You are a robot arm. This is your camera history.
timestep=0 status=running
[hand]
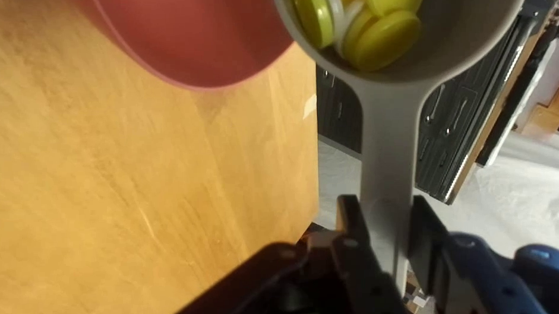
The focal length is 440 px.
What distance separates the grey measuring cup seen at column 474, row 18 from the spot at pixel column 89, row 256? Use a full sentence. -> The 3D distance between the grey measuring cup seen at column 474, row 18 and the spot at pixel column 89, row 256 comes to 25.2 cm.
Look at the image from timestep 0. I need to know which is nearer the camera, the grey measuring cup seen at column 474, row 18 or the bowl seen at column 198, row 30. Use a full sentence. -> In the depth comparison of the grey measuring cup seen at column 474, row 18 and the bowl seen at column 198, row 30, the closer one is the grey measuring cup.
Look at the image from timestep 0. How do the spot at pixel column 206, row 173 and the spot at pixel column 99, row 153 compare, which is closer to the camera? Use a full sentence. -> Of the spot at pixel column 206, row 173 and the spot at pixel column 99, row 153, the lower depth value goes to the spot at pixel column 99, row 153.
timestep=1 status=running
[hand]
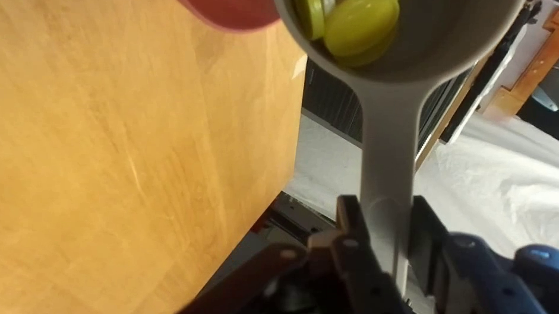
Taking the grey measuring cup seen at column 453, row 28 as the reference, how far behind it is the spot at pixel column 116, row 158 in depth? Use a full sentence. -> Along the optical axis, the spot at pixel column 116, row 158 lies beyond the grey measuring cup seen at column 453, row 28 by 11.3 cm.
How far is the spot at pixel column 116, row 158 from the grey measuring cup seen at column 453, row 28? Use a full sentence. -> Measured point to point, the spot at pixel column 116, row 158 and the grey measuring cup seen at column 453, row 28 are 20.7 cm apart.
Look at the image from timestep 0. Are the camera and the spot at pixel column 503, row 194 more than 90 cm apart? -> Yes.
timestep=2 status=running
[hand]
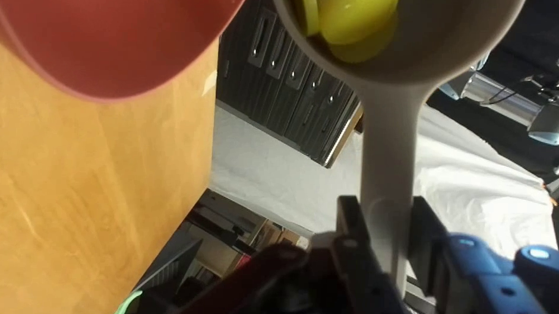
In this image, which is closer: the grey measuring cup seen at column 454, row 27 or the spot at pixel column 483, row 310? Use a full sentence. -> Looking at the grey measuring cup seen at column 454, row 27 and the spot at pixel column 483, row 310, the camera sits closer to the spot at pixel column 483, row 310.
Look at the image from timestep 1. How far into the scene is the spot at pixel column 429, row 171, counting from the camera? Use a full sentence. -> The scene depth at the spot at pixel column 429, row 171 is 198.1 cm.
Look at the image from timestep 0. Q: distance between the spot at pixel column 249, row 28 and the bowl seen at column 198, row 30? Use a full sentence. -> As the crow flies, the spot at pixel column 249, row 28 to the bowl seen at column 198, row 30 is 2.7 cm.
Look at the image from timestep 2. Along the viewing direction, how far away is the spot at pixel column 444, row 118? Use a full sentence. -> The estimated depth of the spot at pixel column 444, row 118 from the camera is 251.9 cm.
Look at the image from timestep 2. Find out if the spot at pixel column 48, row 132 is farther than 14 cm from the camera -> Yes.
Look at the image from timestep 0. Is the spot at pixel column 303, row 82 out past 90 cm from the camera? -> No.
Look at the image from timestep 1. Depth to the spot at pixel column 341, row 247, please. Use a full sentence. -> Measured from the camera, the spot at pixel column 341, row 247 is 12.2 cm away.
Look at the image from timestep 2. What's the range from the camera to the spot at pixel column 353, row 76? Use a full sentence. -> The depth of the spot at pixel column 353, row 76 is 14.8 cm.
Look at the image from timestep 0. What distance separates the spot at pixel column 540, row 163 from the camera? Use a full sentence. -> In camera coordinates, the spot at pixel column 540, row 163 has a depth of 206.7 cm.
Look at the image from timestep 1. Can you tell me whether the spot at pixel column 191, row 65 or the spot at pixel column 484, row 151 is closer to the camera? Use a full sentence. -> The spot at pixel column 191, row 65 and the spot at pixel column 484, row 151 differ in depth, and the closer of them is the spot at pixel column 191, row 65.
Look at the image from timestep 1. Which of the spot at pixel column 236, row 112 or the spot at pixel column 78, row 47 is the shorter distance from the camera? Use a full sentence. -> Depth-wise, of the spot at pixel column 236, row 112 and the spot at pixel column 78, row 47, the nearer is the spot at pixel column 78, row 47.
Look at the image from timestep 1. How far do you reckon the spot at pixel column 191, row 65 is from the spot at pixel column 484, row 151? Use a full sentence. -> distance from the spot at pixel column 191, row 65 to the spot at pixel column 484, row 151 is roughly 213.0 cm
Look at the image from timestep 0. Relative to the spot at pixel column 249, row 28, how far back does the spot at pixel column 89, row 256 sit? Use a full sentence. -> Behind the spot at pixel column 249, row 28, at a greater camera distance, sits the spot at pixel column 89, row 256, by 4.6 cm.
